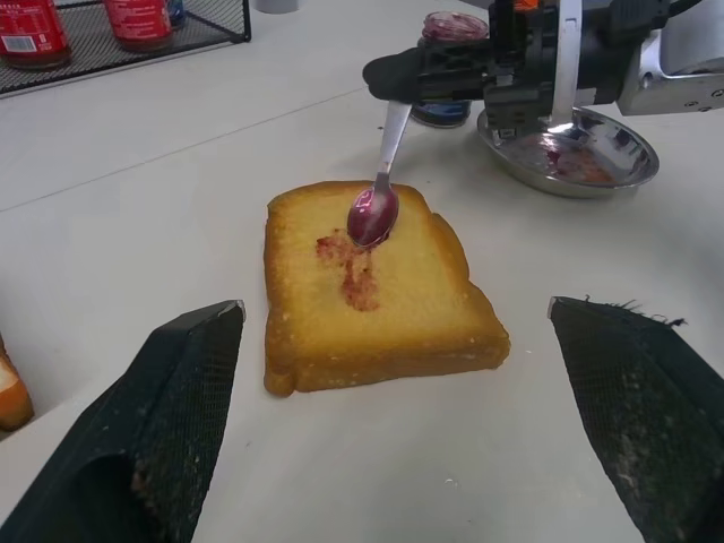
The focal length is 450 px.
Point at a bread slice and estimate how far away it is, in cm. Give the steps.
Pixel: (393, 310)
Endpoints: (268, 293), (467, 267)
Span in pixels = sqrt((467 - 268)^2 + (293 - 267)^2) = 201 px
Real span ≈ 10.5 cm
Distance = focal length * real span / span in pixels = 450 * 10.5 / 201 = 23.5 cm
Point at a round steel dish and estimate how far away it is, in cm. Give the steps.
Pixel: (592, 157)
Endpoints: (493, 153), (655, 153)
Span in pixels = 655 - 493 = 162 px
Real span ≈ 12.6 cm
Distance = focal length * real span / span in pixels = 450 * 12.6 / 162 = 35.0 cm
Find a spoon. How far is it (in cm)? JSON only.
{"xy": [373, 212], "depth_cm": 25.4}
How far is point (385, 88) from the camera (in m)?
0.260
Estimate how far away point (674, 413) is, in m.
0.063
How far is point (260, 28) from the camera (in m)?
0.515
